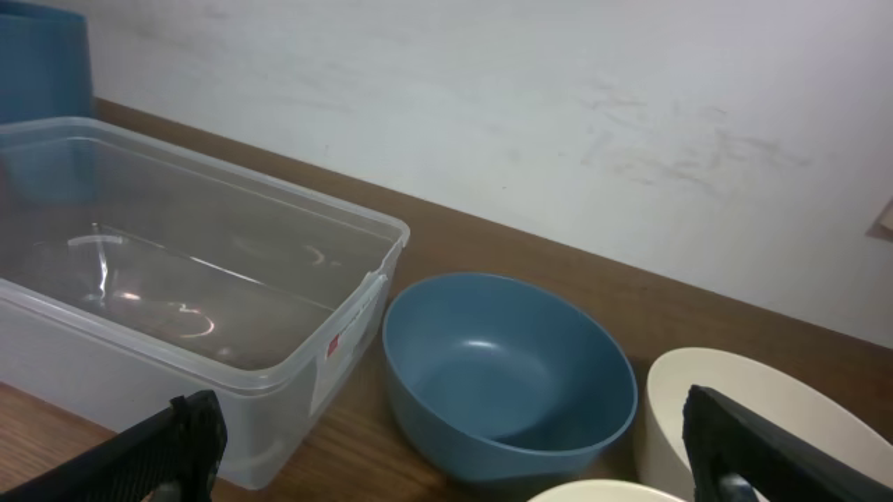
If the robot picked up the container at <193, 280>, it would carry it to the blue bowl at <512, 381> by moving it to the right in the frame.
Considering only the image's vertical axis, the way the blue bowl at <512, 381> lies from the container at <193, 280> is down.
